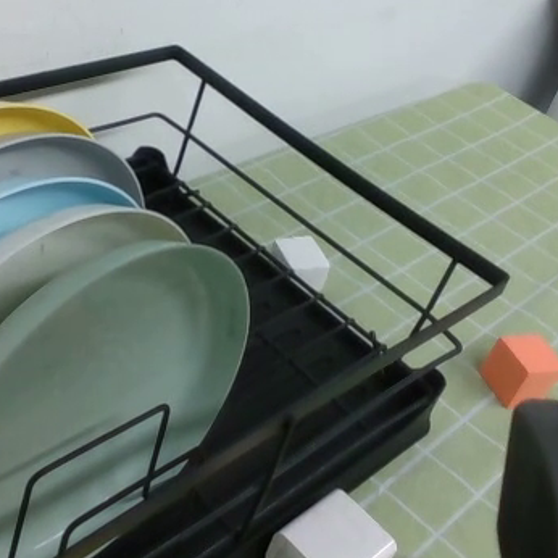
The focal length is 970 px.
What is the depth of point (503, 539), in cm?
11.6
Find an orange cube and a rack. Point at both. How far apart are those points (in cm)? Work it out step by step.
Orange cube: pixel (523, 365), depth ≈ 68.6 cm
Rack: pixel (337, 386), depth ≈ 47.9 cm
Difference across the image ≈ 15.8 cm
Depth difference = 68.6 - 47.9 = 20.7 cm
Distance = sqrt(difference across the image^2 + depth difference^2) = sqrt(15.8^2 + 20.7^2) = 26.0 cm
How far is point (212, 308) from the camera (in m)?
0.49
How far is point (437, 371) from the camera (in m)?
0.64
